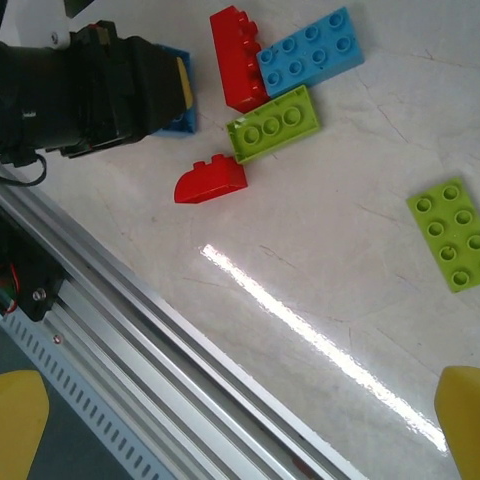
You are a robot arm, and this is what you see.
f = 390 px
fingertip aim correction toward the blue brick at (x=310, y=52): 0.047 m right, then 0.071 m up.
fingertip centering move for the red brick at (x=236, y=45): 0.000 m left, then 0.075 m up.
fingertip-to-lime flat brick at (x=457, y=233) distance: 0.195 m.
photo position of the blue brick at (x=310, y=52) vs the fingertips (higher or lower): Higher.
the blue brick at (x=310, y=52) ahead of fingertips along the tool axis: 0.213 m.
